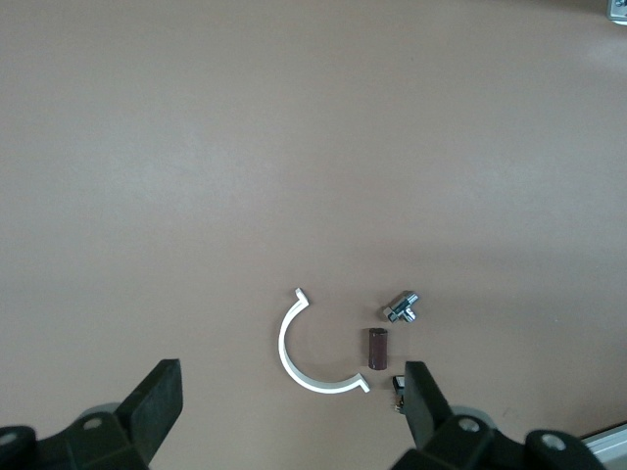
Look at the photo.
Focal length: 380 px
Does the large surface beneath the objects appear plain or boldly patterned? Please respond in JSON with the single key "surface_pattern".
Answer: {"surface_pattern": "plain"}
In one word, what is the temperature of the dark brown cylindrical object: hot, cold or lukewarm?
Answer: Unknown
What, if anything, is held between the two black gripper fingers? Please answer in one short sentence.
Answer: The gripper does not appear to be holding anything.
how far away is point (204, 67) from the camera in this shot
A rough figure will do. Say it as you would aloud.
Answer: fifty-eight centimetres
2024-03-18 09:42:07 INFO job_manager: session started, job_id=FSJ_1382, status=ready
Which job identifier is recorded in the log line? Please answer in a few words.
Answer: Job identifier FSJ_1382
